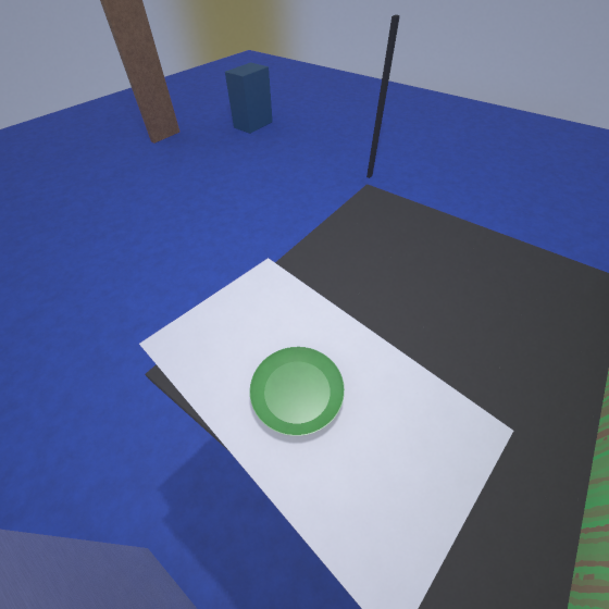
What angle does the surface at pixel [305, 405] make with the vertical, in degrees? 90°
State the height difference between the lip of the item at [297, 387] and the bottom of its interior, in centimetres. 1.7cm
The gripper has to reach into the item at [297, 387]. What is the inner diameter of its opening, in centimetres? 18.8cm
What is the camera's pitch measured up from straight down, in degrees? 39°
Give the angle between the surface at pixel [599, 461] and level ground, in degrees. 90°
